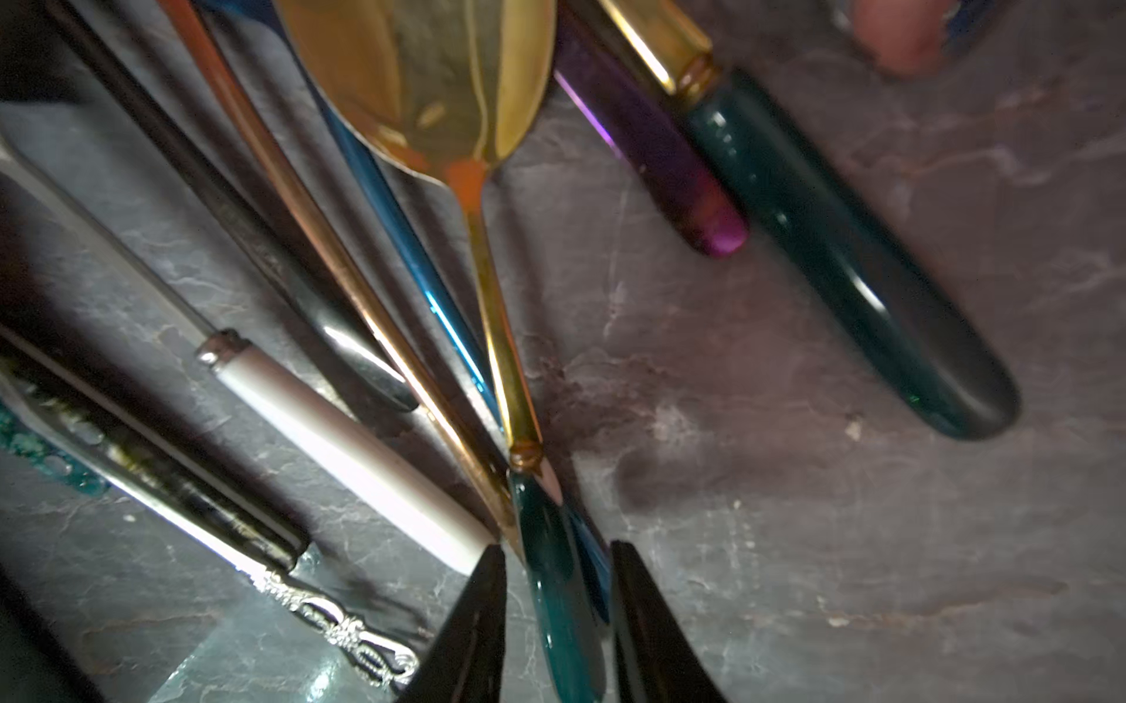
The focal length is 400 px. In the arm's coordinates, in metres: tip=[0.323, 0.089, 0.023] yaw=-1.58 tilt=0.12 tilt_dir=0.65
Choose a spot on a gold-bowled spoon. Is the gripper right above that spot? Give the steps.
Gold-bowled spoon: at (502, 341)
Spot straight below the gripper: (558, 569)
Offset right in the picture ≈ -0.011 m
Offset up in the picture ≈ 0.054 m
Picture right, in the arm's axes = (cos(yaw), sin(yaw)) = (cos(-1.58), sin(-1.58)) = (-0.009, -1.000)
Picture up, in the arm's axes = (-sin(yaw), cos(yaw)) = (1.000, -0.009)
Move = offset right × picture right + offset up × picture up = -0.011 × (-0.009, -1.000) + 0.054 × (1.000, -0.009) = (0.054, 0.011) m
Goal = tip + move = (0.323, 0.089) + (0.054, 0.011) = (0.377, 0.100) m
Length of the move = √(0.054² + 0.011²) = 0.055 m
Lined up (within 0.02 m)? 0.055 ≥ 0.02, so no
